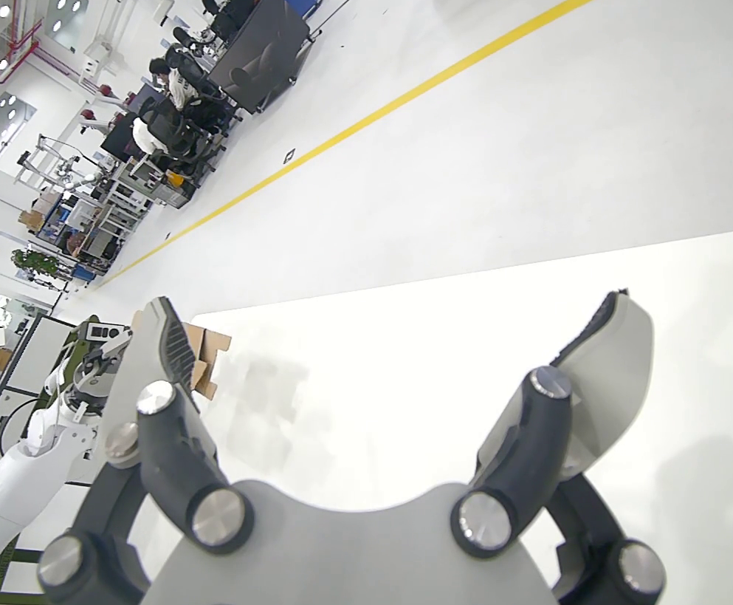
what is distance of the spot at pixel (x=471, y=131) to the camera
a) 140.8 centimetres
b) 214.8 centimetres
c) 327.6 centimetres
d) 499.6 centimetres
a

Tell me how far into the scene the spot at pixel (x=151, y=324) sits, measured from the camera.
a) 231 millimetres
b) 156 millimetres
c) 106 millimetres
c

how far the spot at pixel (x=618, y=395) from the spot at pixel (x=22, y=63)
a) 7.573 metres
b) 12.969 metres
a

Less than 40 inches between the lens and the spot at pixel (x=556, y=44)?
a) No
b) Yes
a

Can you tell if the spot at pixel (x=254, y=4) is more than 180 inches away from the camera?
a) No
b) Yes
a

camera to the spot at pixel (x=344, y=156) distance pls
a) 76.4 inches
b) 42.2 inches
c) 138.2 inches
a

